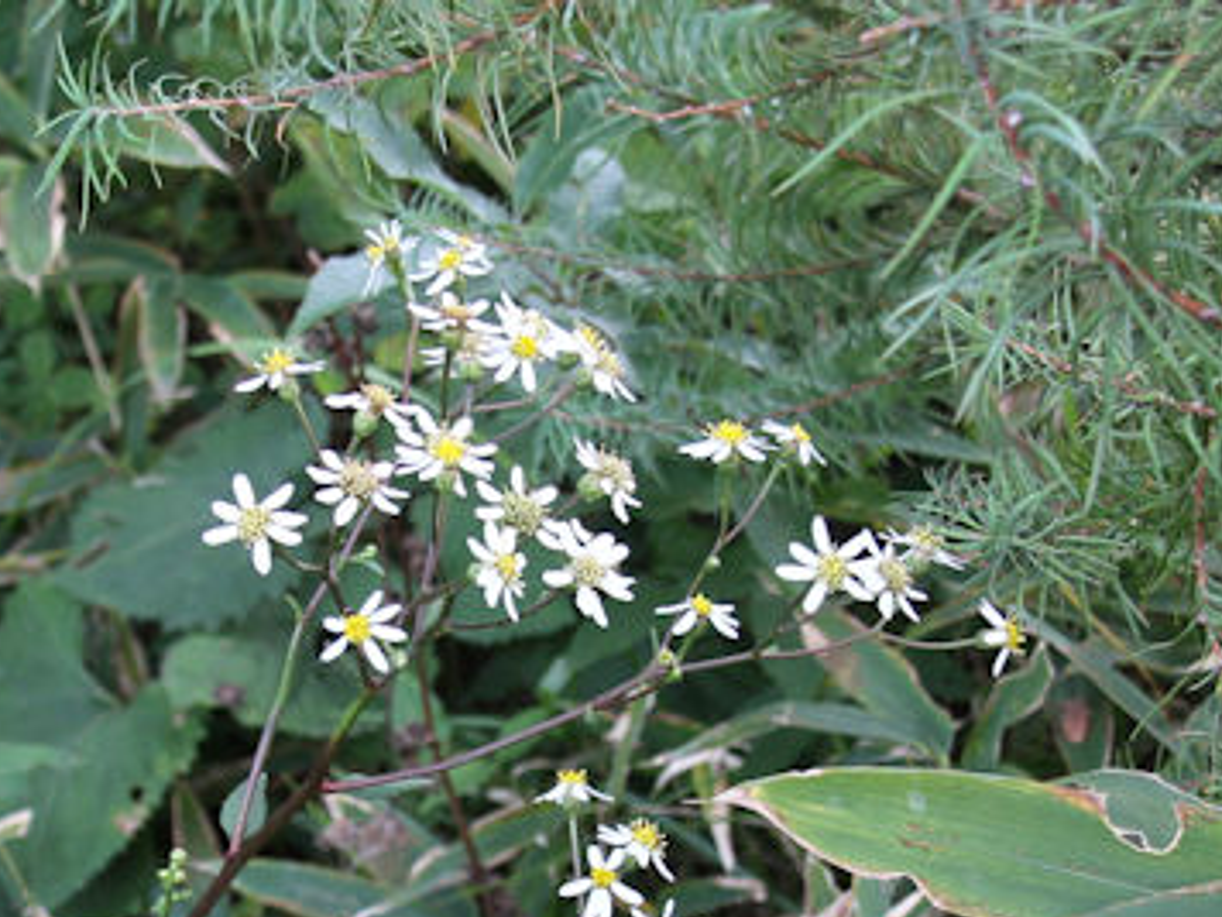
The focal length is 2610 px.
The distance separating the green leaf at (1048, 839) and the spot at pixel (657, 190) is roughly 271 mm.
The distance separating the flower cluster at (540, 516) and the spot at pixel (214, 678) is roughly 265 mm.
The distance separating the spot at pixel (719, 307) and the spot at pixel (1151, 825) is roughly 197 mm.
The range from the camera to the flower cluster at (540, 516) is 531 mm.
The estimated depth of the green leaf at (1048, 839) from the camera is 546 mm.
